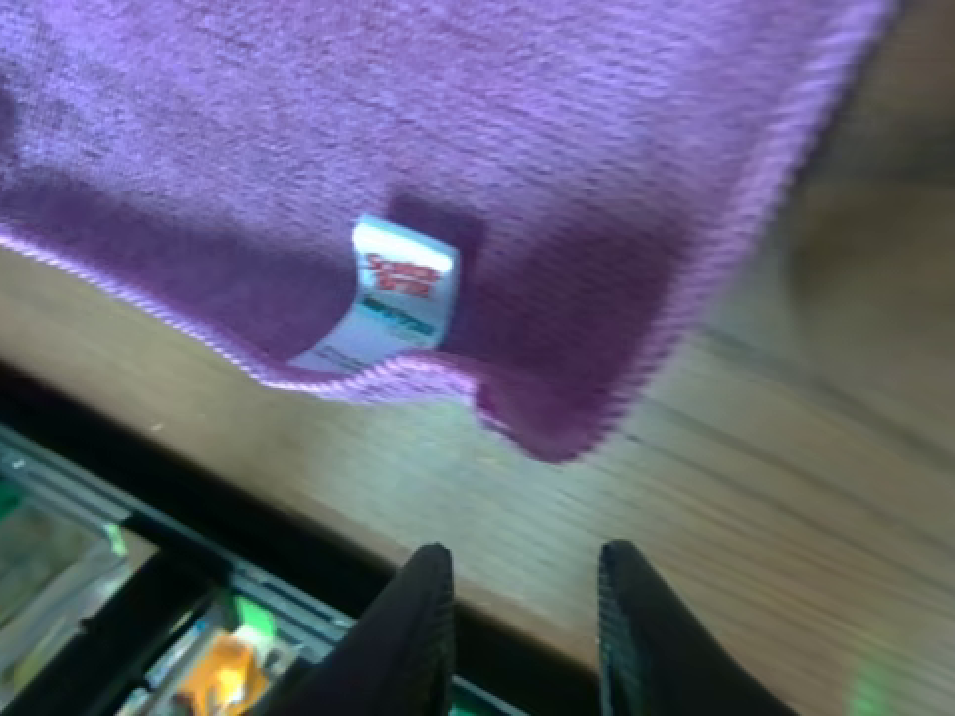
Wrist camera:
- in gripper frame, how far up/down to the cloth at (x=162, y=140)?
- It's 2.2in up.
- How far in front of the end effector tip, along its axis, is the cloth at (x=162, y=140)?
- 2.7in ahead.
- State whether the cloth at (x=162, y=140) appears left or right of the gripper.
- Hmm, left.
